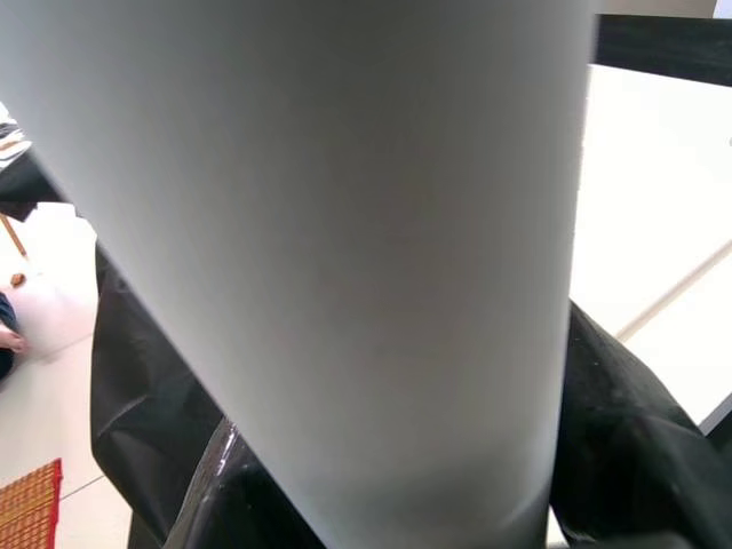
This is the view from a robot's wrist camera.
the leg located at (342, 228) depth estimate = 4.4cm.
distance camera to point (318, 32) = 3.5cm.
depth at point (485, 340) = 5.4cm.
proximity winner point (402, 76) vs point (304, 501) = Point (402, 76).
real distance the leg located at (342, 228) to point (402, 76) = 1.4cm.
camera-to-point (113, 154) distance = 4.1cm.
measured distance point (217, 65) to point (318, 32) = 0.8cm.
point (475, 151) → point (304, 501) length = 4.8cm.
